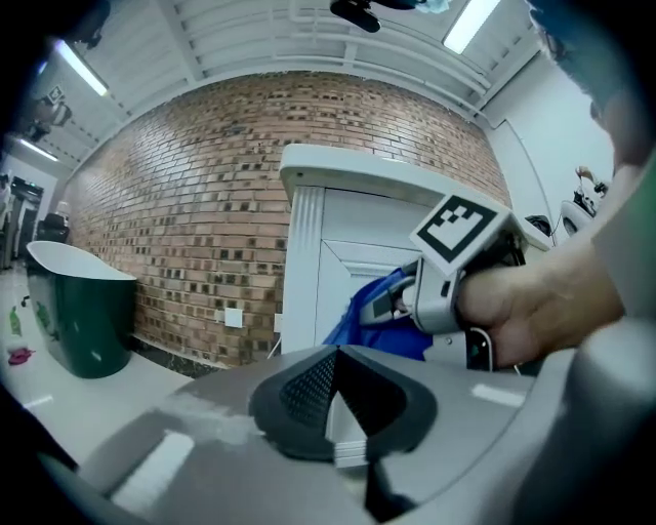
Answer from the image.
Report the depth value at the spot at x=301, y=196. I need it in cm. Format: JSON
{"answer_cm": 23.7}

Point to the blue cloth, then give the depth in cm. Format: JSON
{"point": [398, 337], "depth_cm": 14.4}

